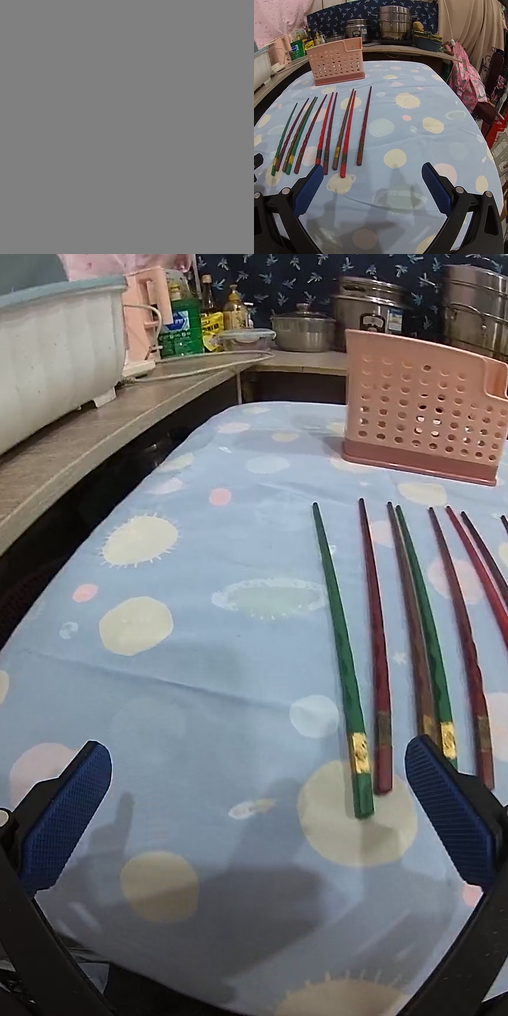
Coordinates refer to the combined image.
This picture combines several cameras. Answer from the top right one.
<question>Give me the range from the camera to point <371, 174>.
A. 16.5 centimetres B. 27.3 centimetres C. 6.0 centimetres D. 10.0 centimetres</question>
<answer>A</answer>
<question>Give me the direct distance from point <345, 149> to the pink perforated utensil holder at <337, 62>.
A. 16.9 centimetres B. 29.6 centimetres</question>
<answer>B</answer>
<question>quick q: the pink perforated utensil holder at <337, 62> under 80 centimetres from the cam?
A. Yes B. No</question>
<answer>A</answer>
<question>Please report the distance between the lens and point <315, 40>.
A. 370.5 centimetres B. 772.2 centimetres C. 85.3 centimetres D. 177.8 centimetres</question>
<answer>C</answer>
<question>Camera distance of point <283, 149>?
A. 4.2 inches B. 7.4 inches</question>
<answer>B</answer>
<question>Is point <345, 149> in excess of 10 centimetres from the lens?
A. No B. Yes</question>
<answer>B</answer>
